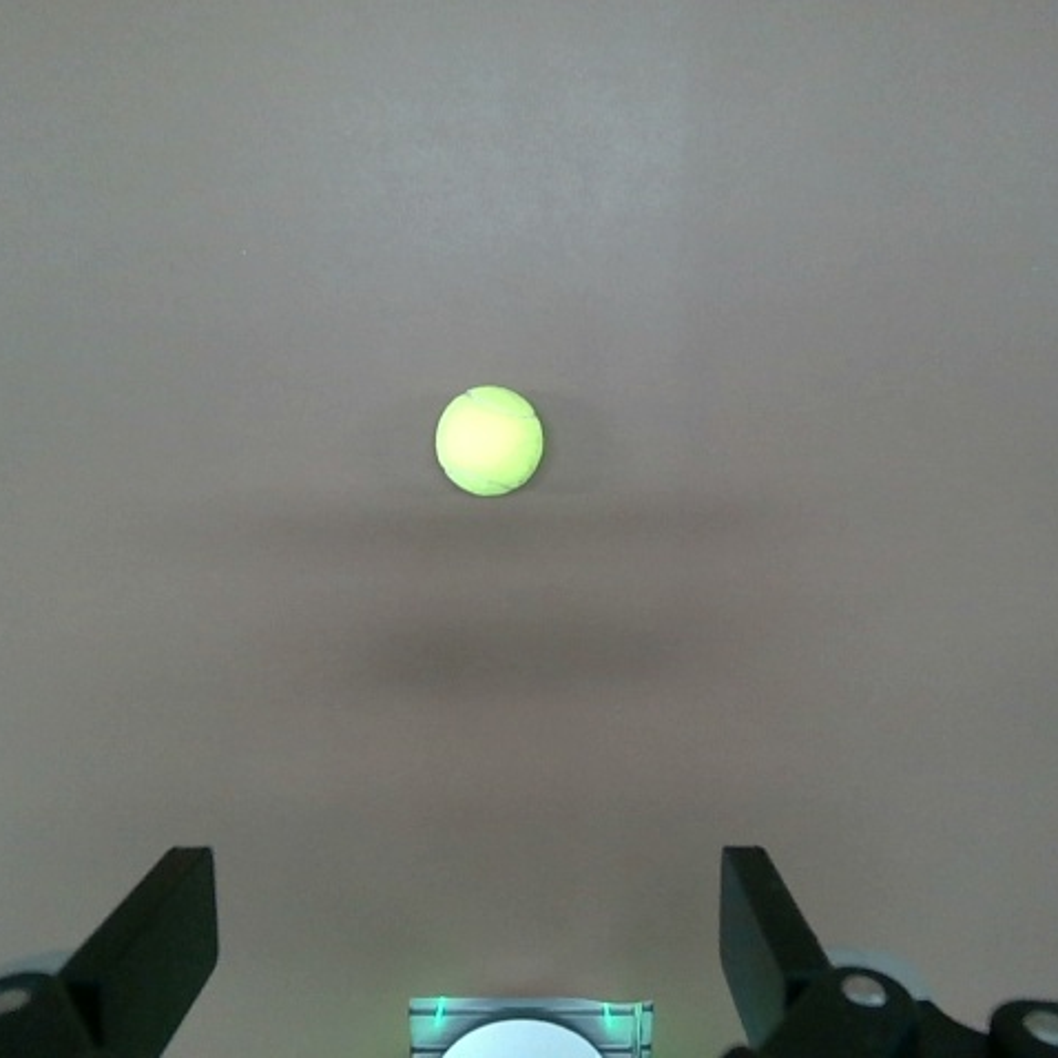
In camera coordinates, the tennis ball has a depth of 51.0 centimeters.
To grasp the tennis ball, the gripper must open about 6.3 centimeters.
